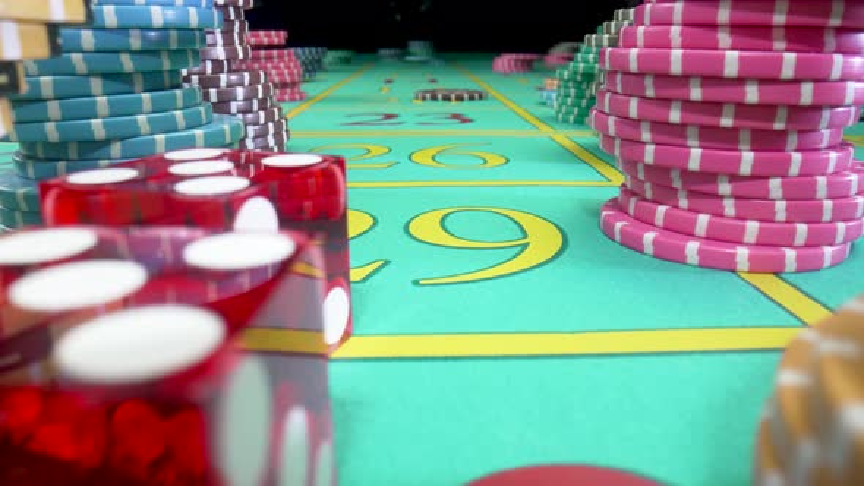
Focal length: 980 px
what is distance of the pink casino chip seen at x=715, y=248 to the camera
A rough figure will do. Use a full sentence.

From the lens, the pink casino chip seen at x=715, y=248 is about 159 millimetres away.

Estimate the camera's range to the turquoise casino chip seen at x=144, y=144. A rough figure will do. Use a full sentence.

Seen from the camera, the turquoise casino chip seen at x=144, y=144 lies at a depth of 170 millimetres.

Give the depth of the spot at pixel x=113, y=62 relative to the camera. A rough figure will do. Use a full sentence.

The camera's distance to the spot at pixel x=113, y=62 comes out to 164 millimetres.

Estimate the camera's range to the spot at pixel x=674, y=239. A rough figure will do. Use a full sentence.

The range from the camera to the spot at pixel x=674, y=239 is 163 millimetres.

